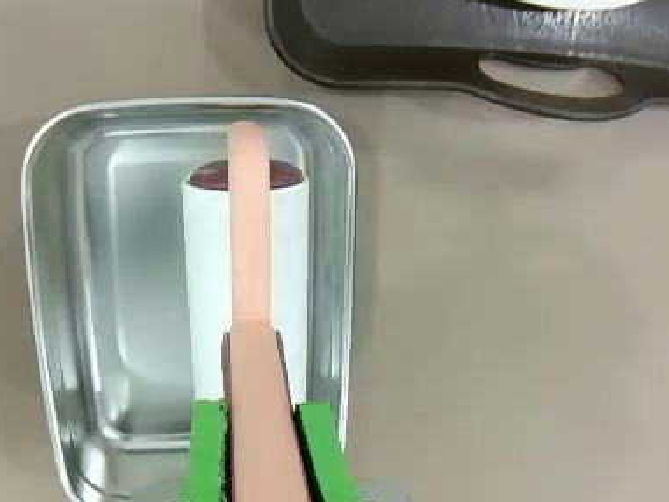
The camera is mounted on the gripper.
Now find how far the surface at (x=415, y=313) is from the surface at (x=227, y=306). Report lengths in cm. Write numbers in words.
Fourteen centimetres
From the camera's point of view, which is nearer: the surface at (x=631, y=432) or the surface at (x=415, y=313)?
The surface at (x=415, y=313)
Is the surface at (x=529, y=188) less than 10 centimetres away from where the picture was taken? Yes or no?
No
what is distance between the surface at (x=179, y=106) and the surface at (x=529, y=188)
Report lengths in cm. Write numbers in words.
Nineteen centimetres
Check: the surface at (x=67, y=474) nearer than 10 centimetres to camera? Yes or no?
No
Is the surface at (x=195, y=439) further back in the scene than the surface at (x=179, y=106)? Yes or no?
No
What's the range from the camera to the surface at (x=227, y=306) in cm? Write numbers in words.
Twenty-one centimetres
